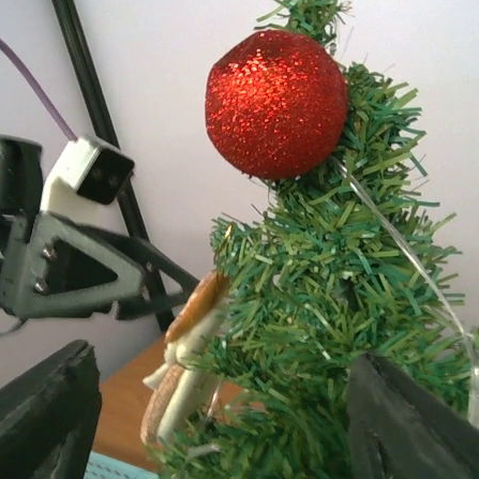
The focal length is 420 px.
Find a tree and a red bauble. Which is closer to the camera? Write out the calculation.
Tree: pixel (327, 290), depth ≈ 17.8 cm
Red bauble: pixel (275, 95), depth ≈ 12.4 cm
Comparison: 12.4 < 17.8
Closer: red bauble
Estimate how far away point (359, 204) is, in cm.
15.7
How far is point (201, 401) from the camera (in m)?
0.247
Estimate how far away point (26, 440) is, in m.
0.067
